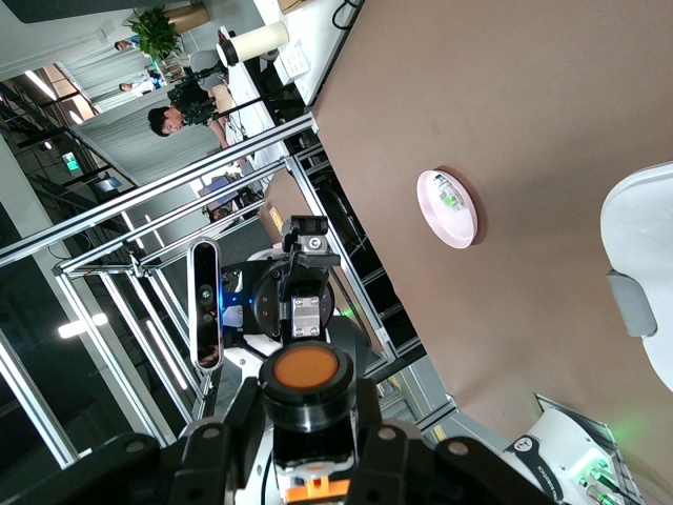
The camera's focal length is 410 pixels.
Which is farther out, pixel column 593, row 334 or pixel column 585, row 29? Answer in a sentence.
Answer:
I'd go with pixel column 593, row 334.
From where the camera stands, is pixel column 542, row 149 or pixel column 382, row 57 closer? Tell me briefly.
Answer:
Going with pixel column 542, row 149.
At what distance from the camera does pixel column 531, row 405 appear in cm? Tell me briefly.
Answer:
97.8 centimetres.
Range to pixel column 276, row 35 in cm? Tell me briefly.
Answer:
Approximately 125.6 centimetres.
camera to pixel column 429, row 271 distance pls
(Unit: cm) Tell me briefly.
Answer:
115.1 centimetres.
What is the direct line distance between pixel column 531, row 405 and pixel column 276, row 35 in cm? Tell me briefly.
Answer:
Approximately 126.9 centimetres.
